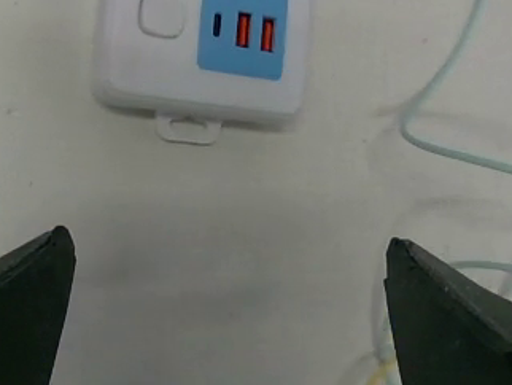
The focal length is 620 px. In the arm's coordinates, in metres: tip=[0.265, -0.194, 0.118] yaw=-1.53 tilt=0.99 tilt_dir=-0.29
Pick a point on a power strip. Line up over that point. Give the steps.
Power strip: at (204, 24)
Going straight down, the gripper lands at: (120, 227)
Error right in the image ≈ 0.020 m
Error up in the image ≈ 0.073 m
Image right, in the arm's axes = (cos(yaw), sin(yaw)) = (cos(-1.53), sin(-1.53)) = (0.041, -0.999)
Image up, in the arm's axes = (-sin(yaw), cos(yaw)) = (0.999, 0.041)
Move = error right × image right + error up × image up = 0.020 × (0.041, -0.999) + 0.073 × (0.999, 0.041) = (0.074, -0.017) m
Target = tip + move = (0.265, -0.194) + (0.074, -0.017) = (0.339, -0.211) m
Length of the move = √(0.074² + (-0.017)²) = 0.076 m
Lined up already (within 0.02 m)? 0.076 ≥ 0.02, so no
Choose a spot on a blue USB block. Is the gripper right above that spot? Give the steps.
Blue USB block: at (244, 16)
Going straight down, the gripper lands at: (120, 227)
Error right in the image ≈ 0.036 m
Error up in the image ≈ 0.079 m
Image right, in the arm's axes = (cos(yaw), sin(yaw)) = (cos(-1.53), sin(-1.53)) = (0.041, -0.999)
Image up, in the arm's axes = (-sin(yaw), cos(yaw)) = (0.999, 0.041)
Move = error right × image right + error up × image up = 0.036 × (0.041, -0.999) + 0.079 × (0.999, 0.041) = (0.080, -0.033) m
Target = tip + move = (0.265, -0.194) + (0.080, -0.033) = (0.345, -0.227) m
Length of the move = √(0.080² + (-0.033)²) = 0.087 m
Lined up (within 0.02 m)? 0.087 ≥ 0.02, so no
